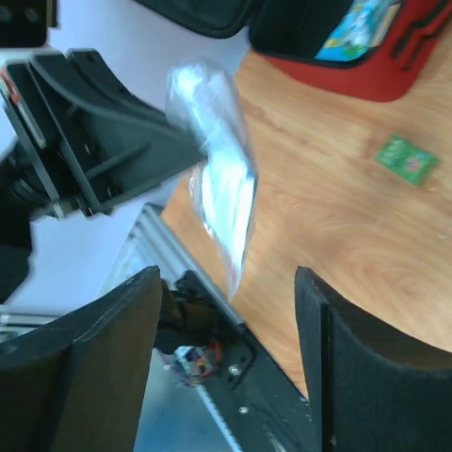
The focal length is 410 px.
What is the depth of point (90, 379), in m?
0.08
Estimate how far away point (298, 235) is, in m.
0.53
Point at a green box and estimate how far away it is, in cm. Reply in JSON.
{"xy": [400, 155], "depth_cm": 42.9}
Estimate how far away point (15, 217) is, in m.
0.32
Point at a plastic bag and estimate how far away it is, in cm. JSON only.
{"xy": [203, 107], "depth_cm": 19.9}
